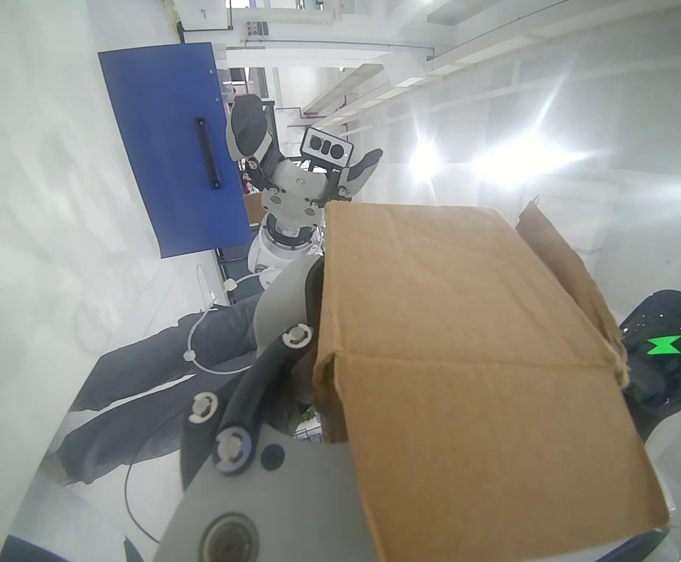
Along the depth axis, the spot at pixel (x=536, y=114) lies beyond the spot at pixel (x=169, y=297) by 1.91 metres.
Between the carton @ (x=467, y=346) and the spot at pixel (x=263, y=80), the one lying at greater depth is the spot at pixel (x=263, y=80).
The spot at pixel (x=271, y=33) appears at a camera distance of 4.54 metres.
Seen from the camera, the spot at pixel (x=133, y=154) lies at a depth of 0.45 metres.
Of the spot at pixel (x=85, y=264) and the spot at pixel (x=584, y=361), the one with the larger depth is the spot at pixel (x=85, y=264).
